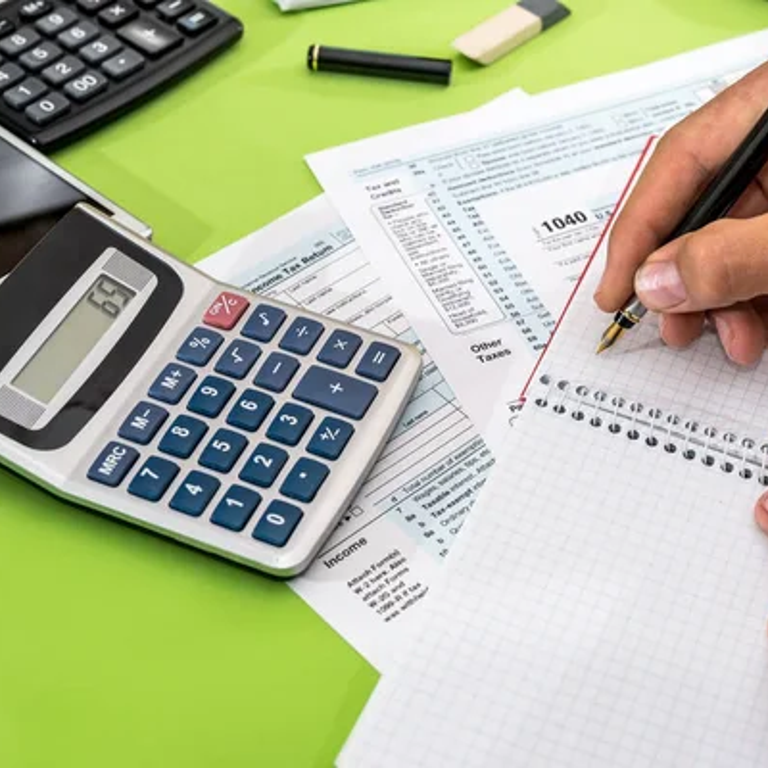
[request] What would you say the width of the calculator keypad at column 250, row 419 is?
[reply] 8.7 centimetres
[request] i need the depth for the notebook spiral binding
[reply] 51.2 centimetres
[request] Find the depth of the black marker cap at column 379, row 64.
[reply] 62.0 centimetres
